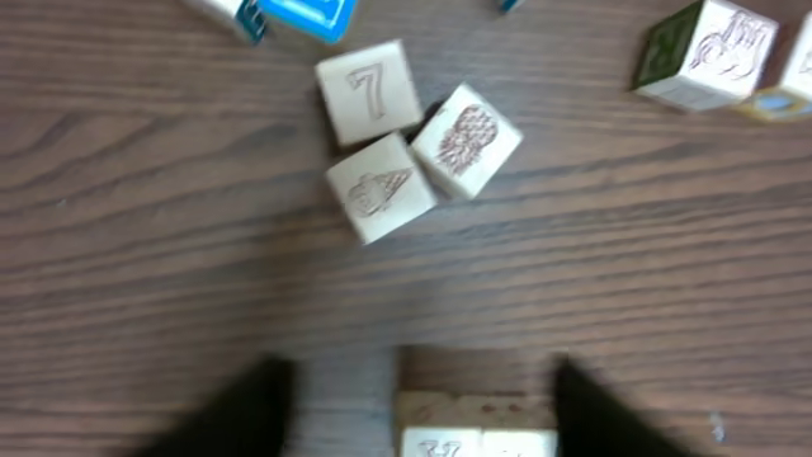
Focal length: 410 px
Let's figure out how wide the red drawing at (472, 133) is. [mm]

14

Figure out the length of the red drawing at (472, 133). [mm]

24

